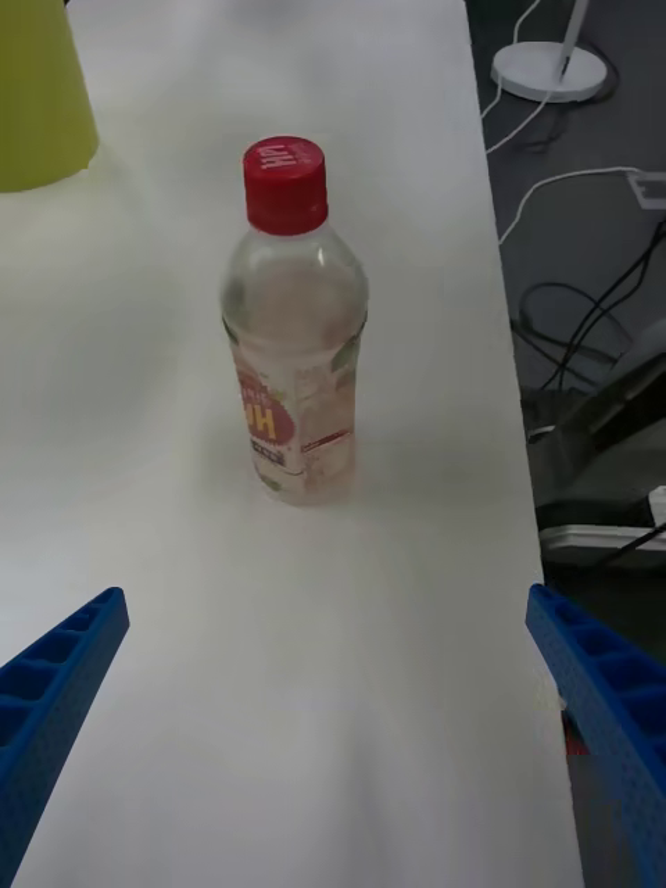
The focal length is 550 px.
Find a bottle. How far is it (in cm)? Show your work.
Position in the image: (294, 348)
Edges: (222, 313), (364, 326)
Apparent span = √((364 - 222)² + (326 - 313)²) = 143 px
Physical span ≈ 6.3 cm
Depth = focal length × physical span / apparent span = 550 × 6.3 / 143 = 24.2 cm
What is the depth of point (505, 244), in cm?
167.7
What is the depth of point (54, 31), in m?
0.487
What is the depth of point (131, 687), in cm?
29.3
